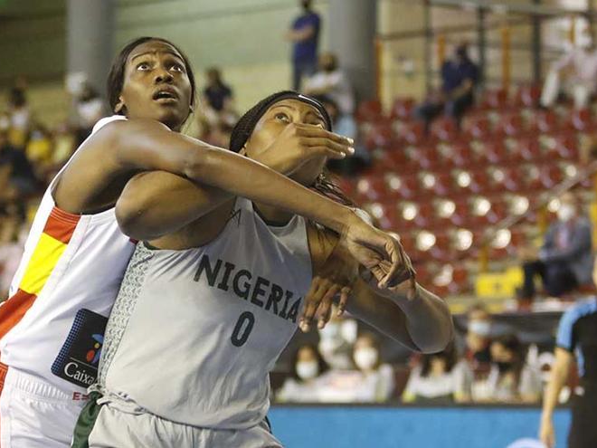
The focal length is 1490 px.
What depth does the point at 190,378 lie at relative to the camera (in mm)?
3447

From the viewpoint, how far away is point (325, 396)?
11.3m

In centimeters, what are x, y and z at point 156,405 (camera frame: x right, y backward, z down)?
(-33, -344, 42)

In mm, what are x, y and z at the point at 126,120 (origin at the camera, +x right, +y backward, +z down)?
(-399, -3440, -239)

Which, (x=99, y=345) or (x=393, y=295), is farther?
(x=99, y=345)

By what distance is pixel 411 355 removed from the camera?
11.8 m

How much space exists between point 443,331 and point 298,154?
0.73 meters

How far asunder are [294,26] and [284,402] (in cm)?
936

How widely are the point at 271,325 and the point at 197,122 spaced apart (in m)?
16.1

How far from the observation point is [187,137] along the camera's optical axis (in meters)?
3.37

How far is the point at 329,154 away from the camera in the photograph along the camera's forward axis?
130 inches

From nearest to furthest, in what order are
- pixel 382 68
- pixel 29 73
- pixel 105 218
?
pixel 105 218 < pixel 382 68 < pixel 29 73

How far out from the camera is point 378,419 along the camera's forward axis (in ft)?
31.3

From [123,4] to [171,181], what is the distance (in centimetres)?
2388

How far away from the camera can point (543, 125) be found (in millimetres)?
17061

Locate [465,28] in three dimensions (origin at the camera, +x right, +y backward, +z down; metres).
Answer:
(2.25, -20.10, -2.63)

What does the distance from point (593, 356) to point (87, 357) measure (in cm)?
462

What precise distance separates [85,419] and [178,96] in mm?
880

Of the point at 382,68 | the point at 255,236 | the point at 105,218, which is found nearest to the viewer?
the point at 255,236

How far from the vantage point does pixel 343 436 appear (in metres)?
9.66

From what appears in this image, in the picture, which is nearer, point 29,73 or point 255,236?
point 255,236

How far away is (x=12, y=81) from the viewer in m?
28.3

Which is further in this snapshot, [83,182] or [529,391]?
[529,391]
